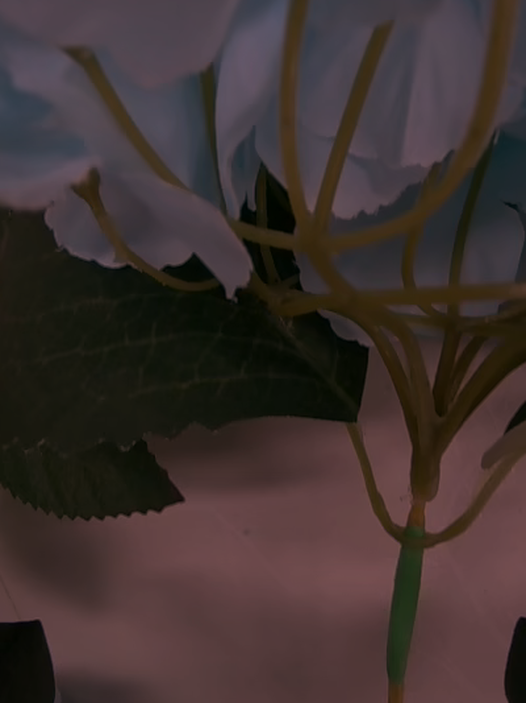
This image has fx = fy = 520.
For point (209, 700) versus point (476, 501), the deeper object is point (209, 700).
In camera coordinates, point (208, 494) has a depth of 12.7 centimetres.
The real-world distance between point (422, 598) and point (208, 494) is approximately 6.0 centimetres.
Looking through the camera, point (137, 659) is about 13.9 centimetres away.
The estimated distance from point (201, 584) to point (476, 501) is 7.2 centimetres.
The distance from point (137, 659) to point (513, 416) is 11.8 centimetres.
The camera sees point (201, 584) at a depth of 13.2 centimetres.
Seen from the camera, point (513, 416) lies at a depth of 11.5 centimetres.
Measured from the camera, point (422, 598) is 12.6 centimetres away.
